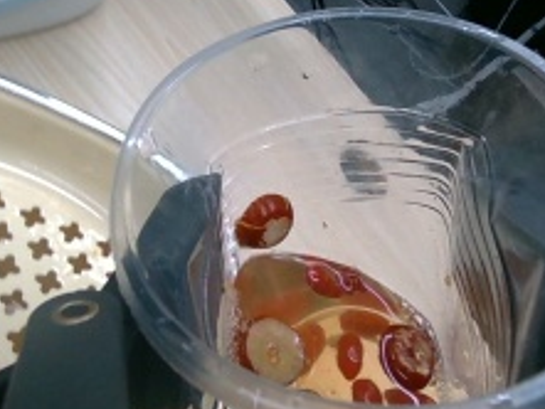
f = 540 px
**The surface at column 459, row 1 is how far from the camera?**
~209.3 cm.

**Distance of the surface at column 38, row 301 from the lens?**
~15.9 cm.

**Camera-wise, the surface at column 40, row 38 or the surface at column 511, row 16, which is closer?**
The surface at column 40, row 38.

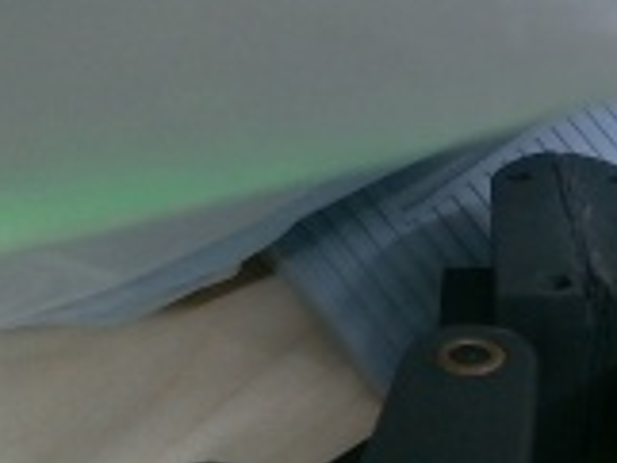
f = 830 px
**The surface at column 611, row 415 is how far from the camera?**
~7.3 cm.

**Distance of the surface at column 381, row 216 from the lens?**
~11.5 cm.

